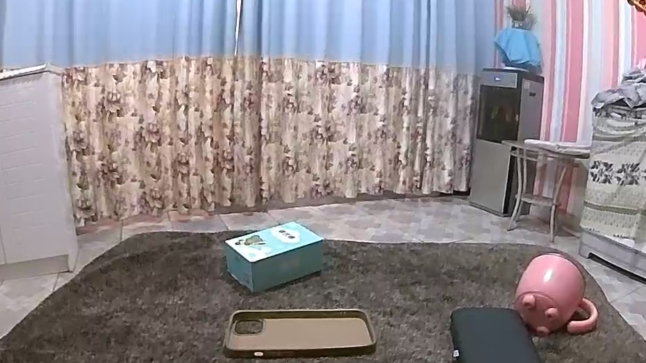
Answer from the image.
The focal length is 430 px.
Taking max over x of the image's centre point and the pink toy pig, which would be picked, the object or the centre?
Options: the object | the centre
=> the object
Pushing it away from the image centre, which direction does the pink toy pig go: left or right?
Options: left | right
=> right
